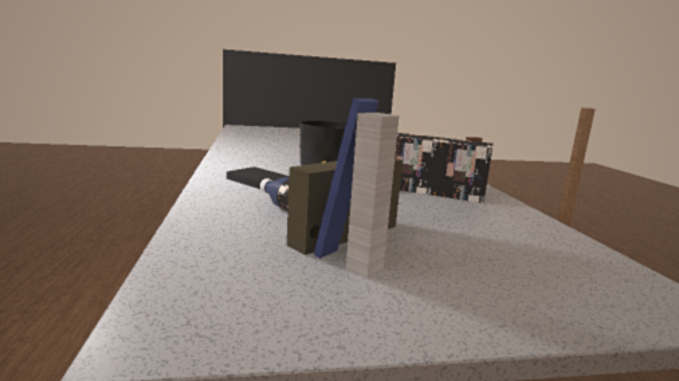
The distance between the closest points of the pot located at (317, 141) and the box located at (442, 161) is 6.5 inches.
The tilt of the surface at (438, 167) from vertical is 0 deg.
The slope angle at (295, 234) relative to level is 90 deg.
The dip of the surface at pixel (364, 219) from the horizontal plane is 90 deg.
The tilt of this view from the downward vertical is 75 deg.
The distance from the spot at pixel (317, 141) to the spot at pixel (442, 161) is 14.4 inches.
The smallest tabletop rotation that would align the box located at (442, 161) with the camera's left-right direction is 20 deg.
